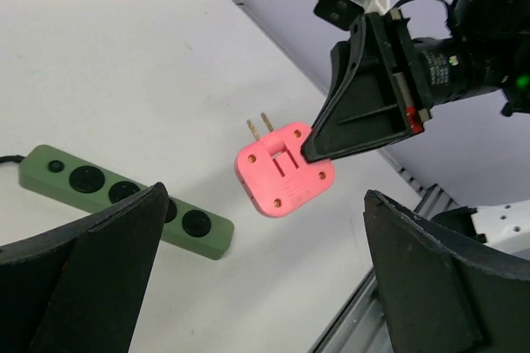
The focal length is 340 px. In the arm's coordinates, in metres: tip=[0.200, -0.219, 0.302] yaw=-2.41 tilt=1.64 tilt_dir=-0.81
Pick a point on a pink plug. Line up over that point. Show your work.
Pink plug: pixel (276, 176)
Spot straight below the gripper: (140, 351)
Gap right in the image ≈ 0.033 m
Gap up in the image ≈ 0.065 m
Image right, in the arm's axes = (cos(yaw), sin(yaw)) = (cos(-2.41), sin(-2.41)) = (-0.744, -0.668)
Image up, in the arm's axes = (-sin(yaw), cos(yaw)) = (0.668, -0.744)
Move = gap right * image right + gap up * image up = 0.033 * (-0.744, -0.668) + 0.065 * (0.668, -0.744) = (0.019, -0.070) m
Goal = tip + move = (0.200, -0.219) + (0.019, -0.070) = (0.219, -0.289) m
Distance to move = sqrt(0.019^2 + (-0.070)^2) = 0.073 m
Lined up to begin with (within 0.02 m)? 0.073 >= 0.02, so no
